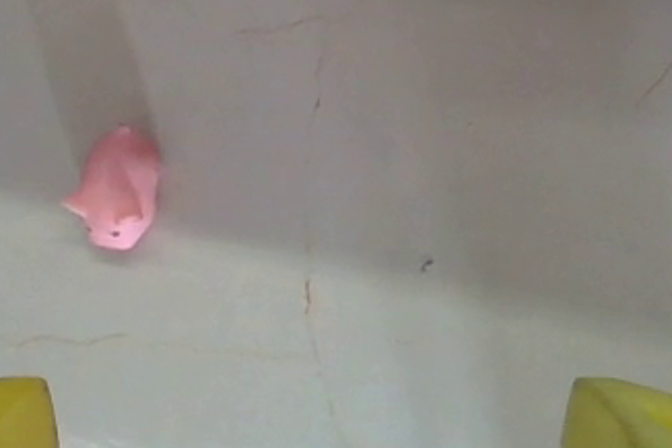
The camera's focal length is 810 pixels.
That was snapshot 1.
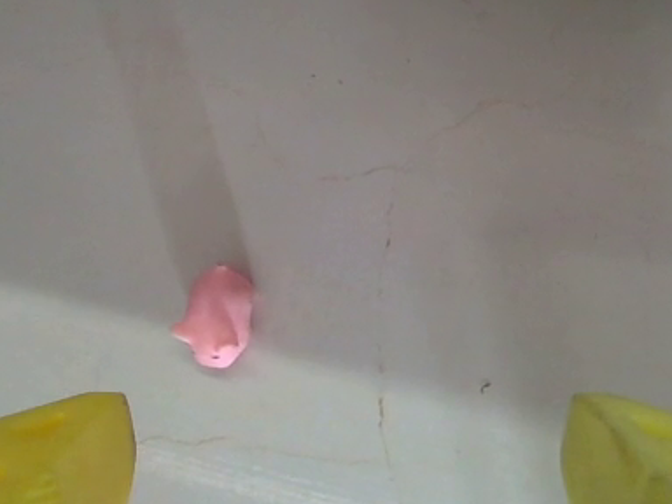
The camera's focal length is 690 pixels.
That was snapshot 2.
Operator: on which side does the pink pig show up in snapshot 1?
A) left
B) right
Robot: A
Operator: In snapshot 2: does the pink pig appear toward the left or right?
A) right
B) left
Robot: B
